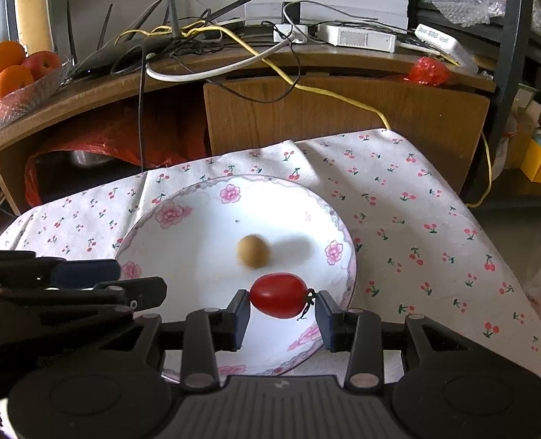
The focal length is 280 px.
Does the camera see the surface at <140, 57> from a shorter distance than the longan at <253, 252>? True or false?
False
Depth estimate for the surface at <379, 53>, please. Give it in inches. Digits only.
13.6
What's the straight distance from the tomato at <278, 295> over to the longan at <253, 252> (inches)? Digits only.
2.9
